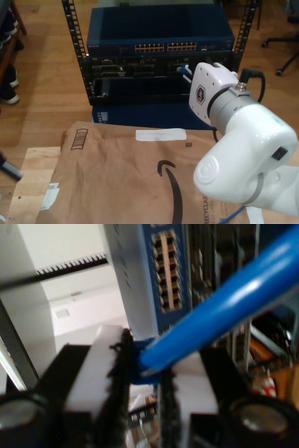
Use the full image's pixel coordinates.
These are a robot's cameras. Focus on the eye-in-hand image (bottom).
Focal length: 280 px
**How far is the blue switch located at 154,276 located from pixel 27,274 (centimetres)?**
30.5 cm.

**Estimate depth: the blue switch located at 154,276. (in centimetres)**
30.3 cm.

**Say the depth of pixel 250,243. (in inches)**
12.5 in.

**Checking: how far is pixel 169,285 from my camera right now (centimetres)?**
31.3 cm.

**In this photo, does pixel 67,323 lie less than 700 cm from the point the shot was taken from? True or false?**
True.

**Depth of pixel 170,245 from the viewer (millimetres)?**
292 mm.

